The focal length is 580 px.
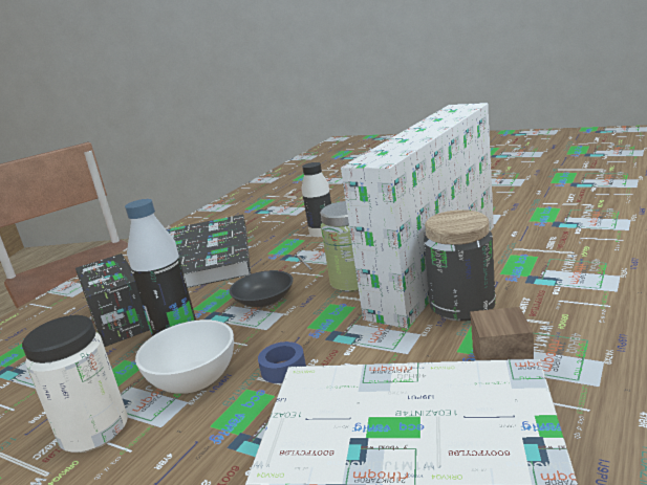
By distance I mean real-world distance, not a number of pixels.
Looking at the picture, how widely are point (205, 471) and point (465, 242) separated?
0.337 meters

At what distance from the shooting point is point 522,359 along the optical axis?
0.516 m

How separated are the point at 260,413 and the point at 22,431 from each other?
247mm

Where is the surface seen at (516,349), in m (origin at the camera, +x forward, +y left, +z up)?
(0.532, -0.176, -0.098)

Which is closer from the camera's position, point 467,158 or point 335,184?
point 467,158

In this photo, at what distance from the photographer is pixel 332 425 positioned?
0.474 m

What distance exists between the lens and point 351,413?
484mm

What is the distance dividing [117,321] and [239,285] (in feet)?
0.528

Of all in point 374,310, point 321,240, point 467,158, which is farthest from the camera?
point 321,240

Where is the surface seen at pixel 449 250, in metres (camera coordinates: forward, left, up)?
(0.613, -0.133, -0.009)

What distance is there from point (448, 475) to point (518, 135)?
1091mm

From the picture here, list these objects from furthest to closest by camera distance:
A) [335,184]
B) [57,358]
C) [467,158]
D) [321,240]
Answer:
[335,184]
[321,240]
[467,158]
[57,358]

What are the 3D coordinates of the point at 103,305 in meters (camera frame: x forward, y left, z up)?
(0.703, 0.267, -0.076)

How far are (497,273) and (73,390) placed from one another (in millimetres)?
505

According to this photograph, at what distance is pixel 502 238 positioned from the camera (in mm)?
836

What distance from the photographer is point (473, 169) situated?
0.781 m

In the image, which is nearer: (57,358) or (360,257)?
(57,358)

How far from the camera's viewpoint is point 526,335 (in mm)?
526

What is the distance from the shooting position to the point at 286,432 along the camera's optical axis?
475 millimetres

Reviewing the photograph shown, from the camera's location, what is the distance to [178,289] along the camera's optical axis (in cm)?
66.9

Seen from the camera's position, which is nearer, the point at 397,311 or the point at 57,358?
the point at 57,358

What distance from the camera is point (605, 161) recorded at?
108.0cm

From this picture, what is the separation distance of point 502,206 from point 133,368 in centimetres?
61.9
